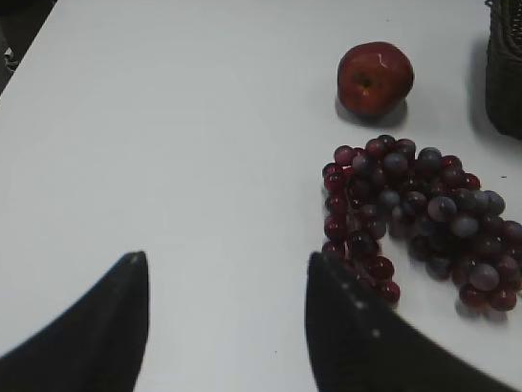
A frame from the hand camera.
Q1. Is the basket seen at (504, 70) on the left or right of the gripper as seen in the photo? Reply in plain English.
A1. Right.

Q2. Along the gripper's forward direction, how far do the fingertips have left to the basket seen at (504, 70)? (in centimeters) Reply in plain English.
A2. 32.1 cm.

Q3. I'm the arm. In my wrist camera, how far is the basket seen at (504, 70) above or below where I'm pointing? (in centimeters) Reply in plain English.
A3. 0.2 cm up relative to the gripper axis.

